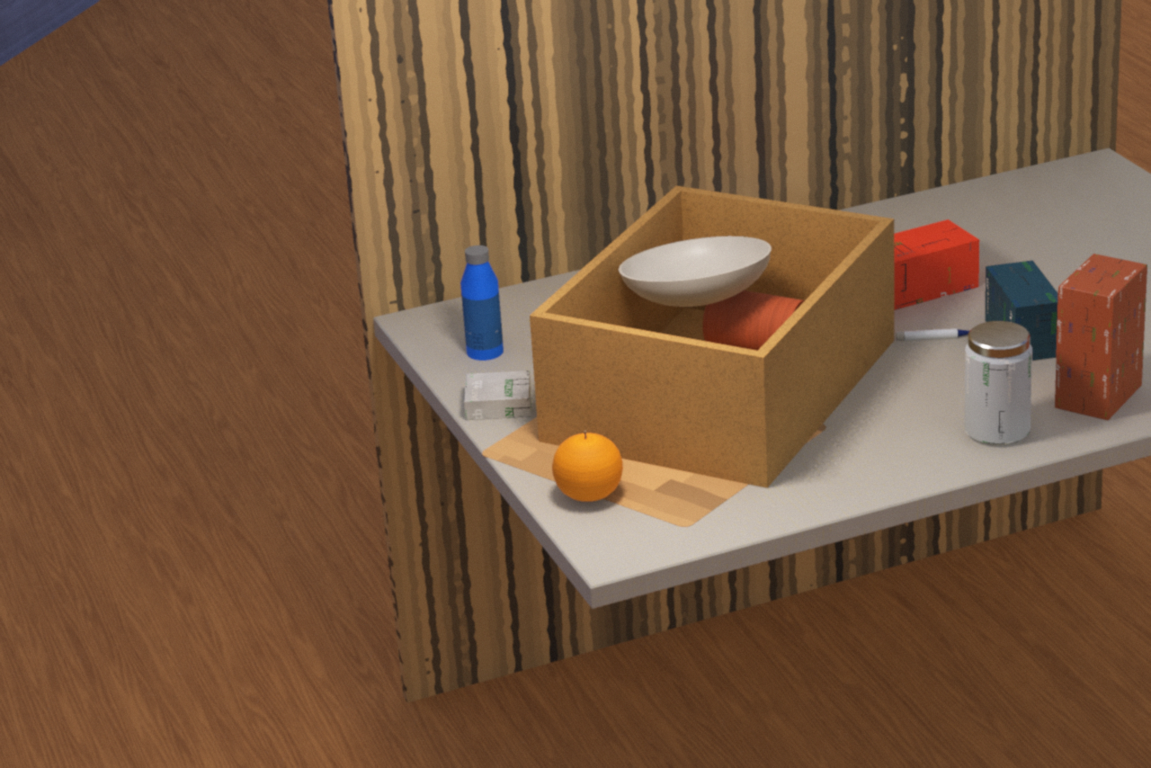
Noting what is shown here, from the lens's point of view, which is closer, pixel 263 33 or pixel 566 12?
pixel 566 12

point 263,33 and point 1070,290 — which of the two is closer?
point 1070,290

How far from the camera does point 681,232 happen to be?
3.397 meters

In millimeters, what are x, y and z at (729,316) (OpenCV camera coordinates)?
(189, -83, 3212)

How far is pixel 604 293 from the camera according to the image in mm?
3224

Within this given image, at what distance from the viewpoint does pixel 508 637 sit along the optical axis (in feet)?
12.451

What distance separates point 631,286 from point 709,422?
23.5cm

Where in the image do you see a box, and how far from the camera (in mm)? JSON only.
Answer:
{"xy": [1100, 336], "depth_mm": 3081}

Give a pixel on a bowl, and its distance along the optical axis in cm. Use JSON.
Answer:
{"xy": [693, 261], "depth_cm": 328.8}

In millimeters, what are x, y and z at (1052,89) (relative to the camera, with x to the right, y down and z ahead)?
(683, -422, 3760)

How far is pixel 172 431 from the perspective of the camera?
454.4 cm

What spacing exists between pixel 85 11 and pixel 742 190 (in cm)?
329.0

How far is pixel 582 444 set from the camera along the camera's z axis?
299.7 cm

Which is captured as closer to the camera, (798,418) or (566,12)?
(798,418)

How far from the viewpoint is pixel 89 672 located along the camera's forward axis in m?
3.893

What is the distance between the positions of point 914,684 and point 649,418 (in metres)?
0.872

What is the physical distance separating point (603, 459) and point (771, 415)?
0.655 ft

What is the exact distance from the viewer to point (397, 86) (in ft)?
11.031

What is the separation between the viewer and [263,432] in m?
4.521
